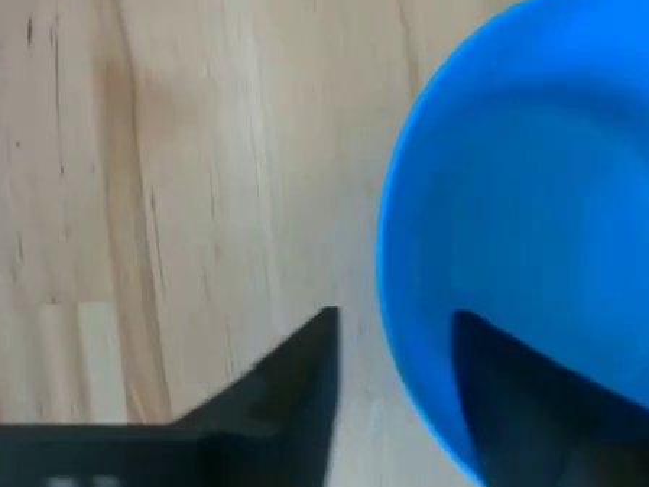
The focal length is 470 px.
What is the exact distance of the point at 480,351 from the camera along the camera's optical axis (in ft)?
0.28

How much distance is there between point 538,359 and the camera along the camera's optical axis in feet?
0.25

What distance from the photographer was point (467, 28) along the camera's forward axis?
0.440 feet

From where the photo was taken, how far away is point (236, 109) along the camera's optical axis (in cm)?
12.7

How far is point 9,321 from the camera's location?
12.1cm

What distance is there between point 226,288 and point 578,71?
0.10m

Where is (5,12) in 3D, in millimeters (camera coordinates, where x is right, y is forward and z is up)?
(-79, 123, 57)

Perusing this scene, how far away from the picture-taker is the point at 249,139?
0.417ft

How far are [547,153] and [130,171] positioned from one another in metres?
0.11

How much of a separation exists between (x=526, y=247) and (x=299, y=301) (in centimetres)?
6.3

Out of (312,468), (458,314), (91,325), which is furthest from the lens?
(91,325)

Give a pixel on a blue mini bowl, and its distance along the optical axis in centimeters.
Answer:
[590, 236], 12.5 centimeters

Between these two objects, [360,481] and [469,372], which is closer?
[469,372]

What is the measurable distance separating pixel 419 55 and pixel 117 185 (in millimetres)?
89

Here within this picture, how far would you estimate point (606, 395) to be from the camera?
0.211 ft

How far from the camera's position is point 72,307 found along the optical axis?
0.12 m

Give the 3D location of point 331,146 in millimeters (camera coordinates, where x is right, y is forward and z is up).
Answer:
(2, 129, 26)

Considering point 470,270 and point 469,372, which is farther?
point 470,270
